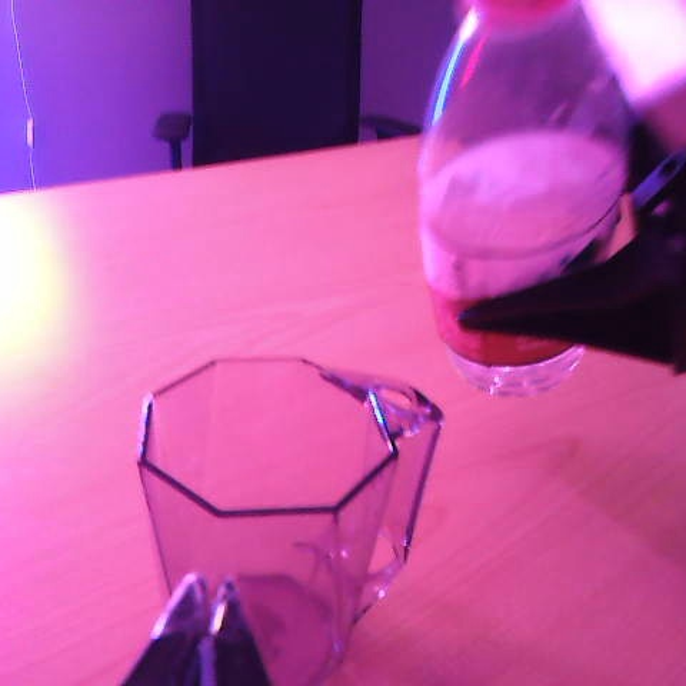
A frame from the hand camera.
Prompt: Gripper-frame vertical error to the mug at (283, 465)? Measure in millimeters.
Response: Down by 83 mm

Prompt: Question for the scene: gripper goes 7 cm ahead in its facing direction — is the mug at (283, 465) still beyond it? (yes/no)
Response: Yes

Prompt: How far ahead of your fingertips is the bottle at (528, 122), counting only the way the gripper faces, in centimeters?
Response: 14.4 cm

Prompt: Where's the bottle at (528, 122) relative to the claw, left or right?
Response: Right

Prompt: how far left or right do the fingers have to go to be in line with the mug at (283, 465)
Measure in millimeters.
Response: Right by 11 mm

